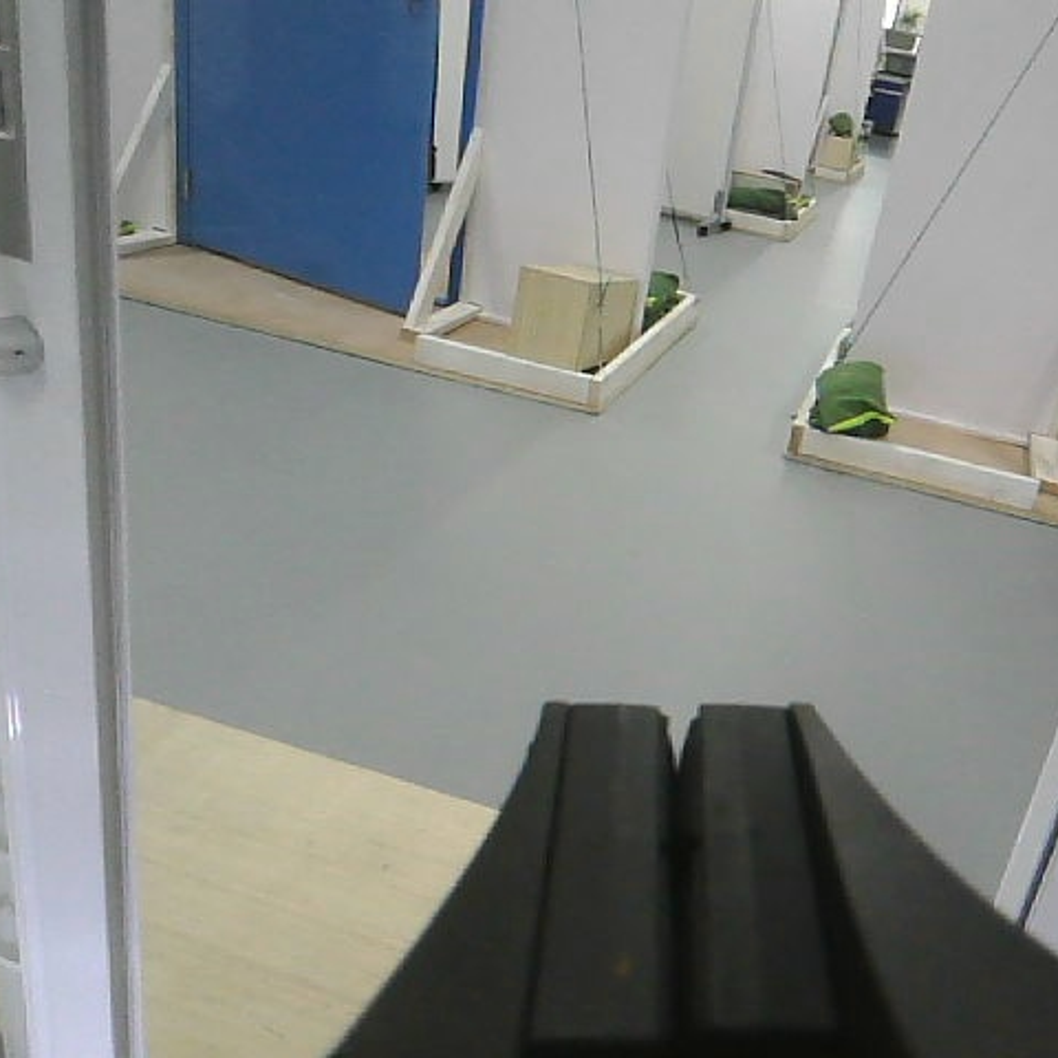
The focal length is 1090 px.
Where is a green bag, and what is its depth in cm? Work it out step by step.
Position in the image: (851, 408)
Endpoints: (816, 400), (884, 400)
Span in pixels = 884 − 816 = 68 px
Actual span ≈ 18.1 cm
Depth = focal length × actual span ÷ span in pixels = 1090 × 18.1 ÷ 68 = 290.1 cm
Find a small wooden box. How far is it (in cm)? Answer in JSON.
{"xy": [574, 329], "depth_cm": 293.4}
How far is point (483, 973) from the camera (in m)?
0.072
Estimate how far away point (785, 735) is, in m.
0.103
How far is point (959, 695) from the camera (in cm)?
194.2
